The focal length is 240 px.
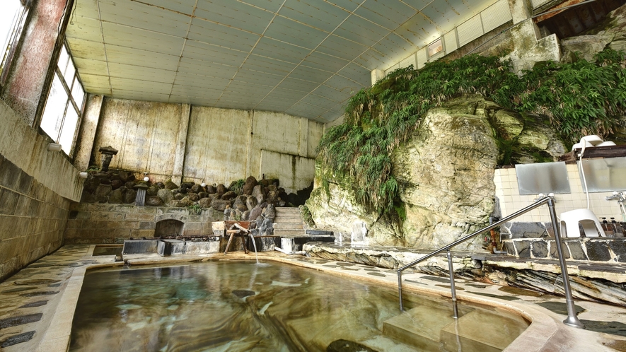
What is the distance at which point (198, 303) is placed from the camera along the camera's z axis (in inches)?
121

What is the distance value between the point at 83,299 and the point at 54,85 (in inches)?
344

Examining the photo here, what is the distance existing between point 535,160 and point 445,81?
10.5ft

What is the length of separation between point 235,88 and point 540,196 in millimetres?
12285

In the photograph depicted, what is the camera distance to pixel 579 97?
5555 millimetres

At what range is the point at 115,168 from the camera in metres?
11.8

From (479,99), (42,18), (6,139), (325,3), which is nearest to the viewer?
(6,139)

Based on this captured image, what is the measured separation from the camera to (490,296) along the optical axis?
2.79m

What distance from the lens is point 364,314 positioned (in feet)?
8.97

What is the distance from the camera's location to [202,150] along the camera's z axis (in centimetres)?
1376

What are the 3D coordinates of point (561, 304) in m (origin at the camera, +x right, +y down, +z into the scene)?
(2.53, 1.31, 2.44)

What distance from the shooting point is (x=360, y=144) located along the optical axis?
8328 mm

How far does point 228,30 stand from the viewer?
8352 millimetres

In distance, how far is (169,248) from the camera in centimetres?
666

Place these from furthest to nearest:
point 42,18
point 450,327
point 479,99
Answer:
1. point 479,99
2. point 42,18
3. point 450,327

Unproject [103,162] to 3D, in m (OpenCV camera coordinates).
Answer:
(-9.49, -0.59, 10.89)

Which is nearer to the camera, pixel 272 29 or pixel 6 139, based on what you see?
pixel 6 139

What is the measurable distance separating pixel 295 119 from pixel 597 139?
45.1 feet

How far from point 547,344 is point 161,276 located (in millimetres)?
5384

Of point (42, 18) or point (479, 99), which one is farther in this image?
point (479, 99)

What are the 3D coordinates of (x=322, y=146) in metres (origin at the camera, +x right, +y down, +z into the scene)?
(0.41, -1.21, 9.87)

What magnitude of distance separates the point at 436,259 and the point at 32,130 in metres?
6.39

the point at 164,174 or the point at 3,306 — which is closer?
the point at 3,306
